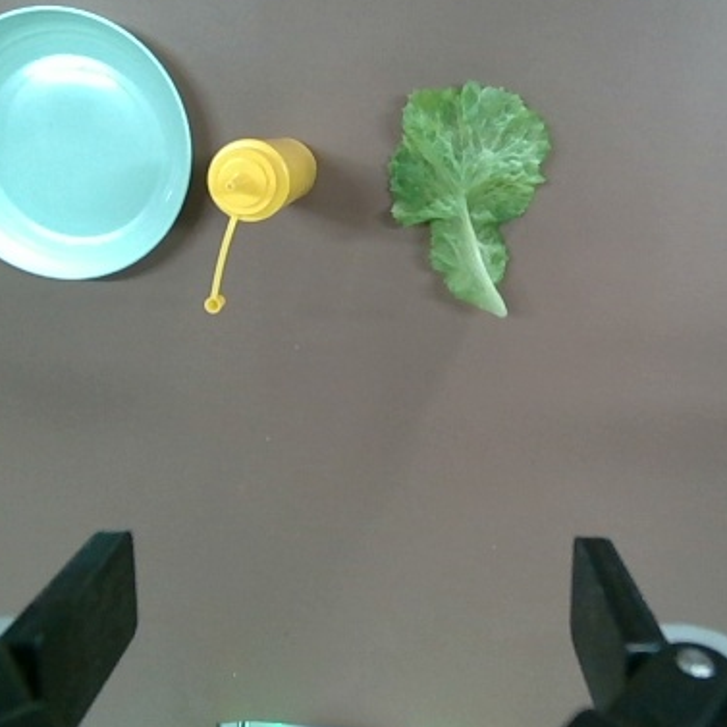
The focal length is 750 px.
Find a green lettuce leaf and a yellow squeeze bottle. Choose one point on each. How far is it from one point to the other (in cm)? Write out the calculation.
Green lettuce leaf: at (471, 153), depth ~ 54.8 cm
Yellow squeeze bottle: at (257, 174), depth ~ 42.0 cm
Gap across the image ~ 13.5 cm
Depth gap = 54.8 - 42.0 = 12.8 cm
Distance = sqrt(gap across the image**2 + depth gap**2) = sqrt(13.5**2 + 12.8**2) = 18.6 cm
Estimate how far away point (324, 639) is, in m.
0.66
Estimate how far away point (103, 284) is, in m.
0.60
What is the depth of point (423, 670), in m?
0.66
